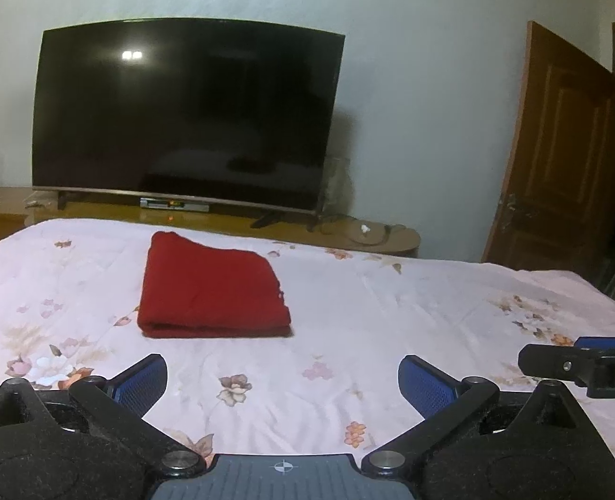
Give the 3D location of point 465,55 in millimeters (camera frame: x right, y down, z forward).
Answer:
(757, -917, 1358)

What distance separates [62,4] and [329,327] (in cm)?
178.1

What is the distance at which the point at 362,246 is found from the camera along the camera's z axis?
1.27 m

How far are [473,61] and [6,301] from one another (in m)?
1.88

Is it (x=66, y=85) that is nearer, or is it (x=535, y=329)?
(x=535, y=329)

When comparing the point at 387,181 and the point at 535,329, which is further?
the point at 387,181

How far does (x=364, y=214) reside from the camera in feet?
5.42

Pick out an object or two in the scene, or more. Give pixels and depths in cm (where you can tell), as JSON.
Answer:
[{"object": "red garment", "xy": [211, 294]}, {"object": "wide bed", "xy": [425, 306], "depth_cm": 74.8}, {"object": "large dark television", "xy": [185, 112], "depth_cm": 112.7}]

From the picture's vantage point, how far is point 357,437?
377 millimetres

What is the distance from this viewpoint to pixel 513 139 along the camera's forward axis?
148.2 centimetres

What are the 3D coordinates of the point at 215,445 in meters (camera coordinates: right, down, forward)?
(-0.096, 0.210, 0.327)

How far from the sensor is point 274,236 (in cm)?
121.1

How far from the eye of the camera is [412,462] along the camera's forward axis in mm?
59

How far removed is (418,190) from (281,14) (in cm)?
102.0

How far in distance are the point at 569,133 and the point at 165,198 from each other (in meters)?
1.97

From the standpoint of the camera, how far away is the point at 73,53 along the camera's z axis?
0.95 metres

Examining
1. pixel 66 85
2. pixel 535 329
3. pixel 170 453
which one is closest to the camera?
pixel 170 453

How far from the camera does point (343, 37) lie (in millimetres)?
1081
